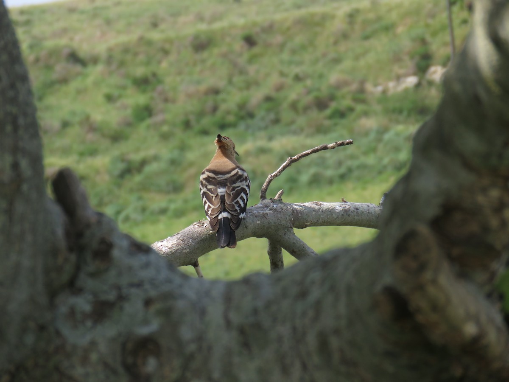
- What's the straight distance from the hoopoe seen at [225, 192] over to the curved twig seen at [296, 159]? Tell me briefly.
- Roughly 44.7cm in a straight line.
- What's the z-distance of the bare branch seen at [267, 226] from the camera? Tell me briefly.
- Looks like 158.3cm.
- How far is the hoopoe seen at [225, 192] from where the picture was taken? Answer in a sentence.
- The hoopoe seen at [225, 192] sits about 198.6cm away.
